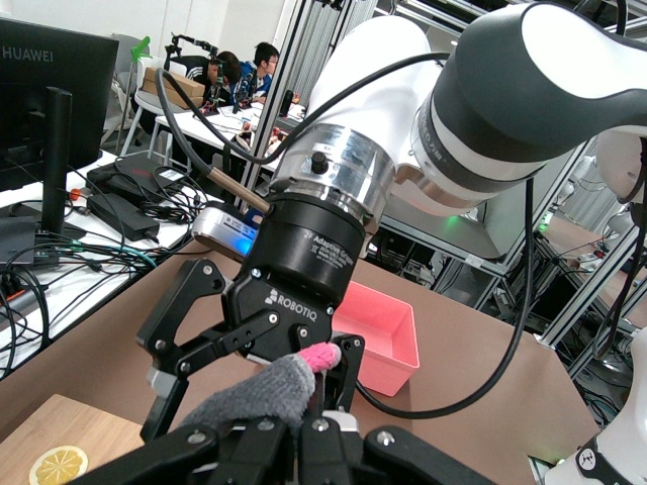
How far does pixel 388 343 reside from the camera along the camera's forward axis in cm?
103.9

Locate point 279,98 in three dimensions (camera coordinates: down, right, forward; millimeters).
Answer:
(-470, -149, 1236)

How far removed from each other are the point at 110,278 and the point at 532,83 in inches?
34.92

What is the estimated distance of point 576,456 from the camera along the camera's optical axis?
786mm

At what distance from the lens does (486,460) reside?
31.96 inches

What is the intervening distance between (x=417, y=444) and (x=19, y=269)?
0.84m

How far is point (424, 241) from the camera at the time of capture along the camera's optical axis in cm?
211.6

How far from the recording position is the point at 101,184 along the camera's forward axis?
3.565 ft

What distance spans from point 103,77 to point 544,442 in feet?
4.55

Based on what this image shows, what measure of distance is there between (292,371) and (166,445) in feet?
0.15

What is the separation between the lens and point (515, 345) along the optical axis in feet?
1.09

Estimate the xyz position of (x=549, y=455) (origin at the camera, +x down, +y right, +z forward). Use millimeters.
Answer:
(484, 518, 902)

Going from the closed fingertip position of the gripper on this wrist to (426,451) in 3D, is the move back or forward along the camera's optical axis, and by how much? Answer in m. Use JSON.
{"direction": "back", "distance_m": 0.060}

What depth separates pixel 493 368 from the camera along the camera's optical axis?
114.3 cm

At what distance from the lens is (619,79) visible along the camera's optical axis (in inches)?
8.58

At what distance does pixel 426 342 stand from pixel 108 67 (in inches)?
43.29

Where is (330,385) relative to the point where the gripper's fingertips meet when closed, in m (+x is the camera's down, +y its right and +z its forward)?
(0.031, 0.013, 0.099)

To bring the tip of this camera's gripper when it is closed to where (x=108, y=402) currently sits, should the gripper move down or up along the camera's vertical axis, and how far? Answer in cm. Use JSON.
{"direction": "down", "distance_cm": 18.0}

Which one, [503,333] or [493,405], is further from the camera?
[503,333]

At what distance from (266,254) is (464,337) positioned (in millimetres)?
1112

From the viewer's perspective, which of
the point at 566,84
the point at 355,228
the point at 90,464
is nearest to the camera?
the point at 566,84

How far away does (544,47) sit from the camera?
20.9 centimetres

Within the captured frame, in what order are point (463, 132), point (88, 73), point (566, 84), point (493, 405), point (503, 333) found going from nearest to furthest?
point (566, 84)
point (463, 132)
point (88, 73)
point (493, 405)
point (503, 333)

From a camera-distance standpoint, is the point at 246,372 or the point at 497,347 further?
the point at 497,347

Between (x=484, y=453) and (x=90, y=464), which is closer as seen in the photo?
(x=90, y=464)

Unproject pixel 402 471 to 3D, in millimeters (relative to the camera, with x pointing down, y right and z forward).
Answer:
(56, 19, 97)

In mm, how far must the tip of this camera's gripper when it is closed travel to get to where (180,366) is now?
95
